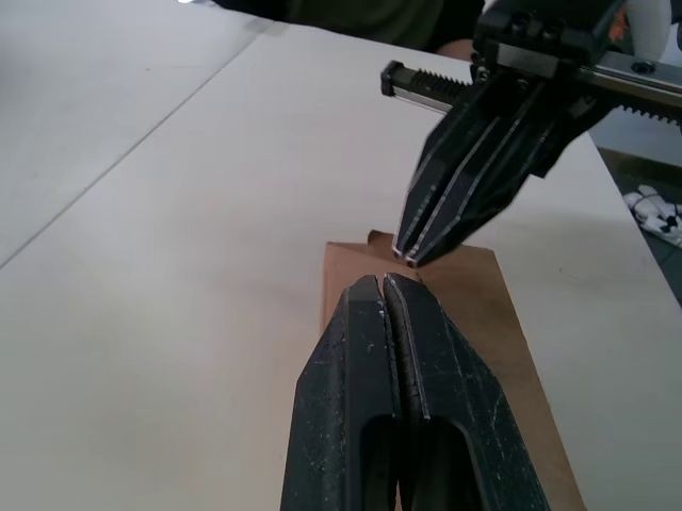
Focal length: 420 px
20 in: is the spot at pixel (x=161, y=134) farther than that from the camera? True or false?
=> false
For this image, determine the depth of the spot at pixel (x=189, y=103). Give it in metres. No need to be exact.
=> Its depth is about 0.39 m.
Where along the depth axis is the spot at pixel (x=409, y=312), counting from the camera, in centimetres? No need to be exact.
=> Its depth is about 7 cm.
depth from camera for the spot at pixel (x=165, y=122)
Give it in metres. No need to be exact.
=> 0.36 m, roughly.
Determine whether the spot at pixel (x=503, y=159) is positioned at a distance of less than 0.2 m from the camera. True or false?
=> true
